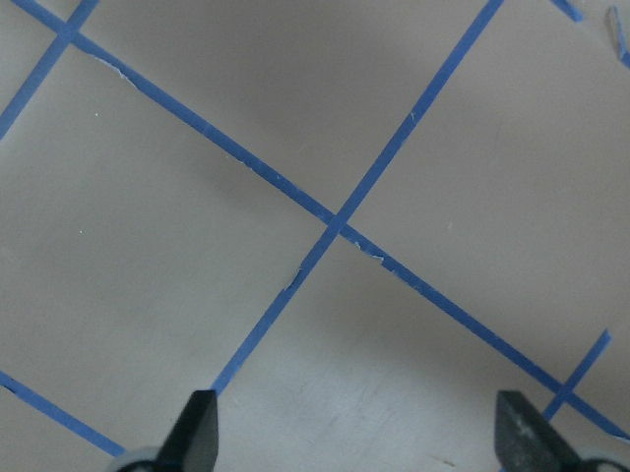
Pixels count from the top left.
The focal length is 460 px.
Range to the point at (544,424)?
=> Roughly 0.121 meters.
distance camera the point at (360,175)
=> Depth: 0.383 meters.
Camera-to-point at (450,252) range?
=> Around 0.395 meters.
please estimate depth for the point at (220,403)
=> About 0.388 meters from the camera.
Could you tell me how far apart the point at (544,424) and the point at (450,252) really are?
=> About 0.282 meters.
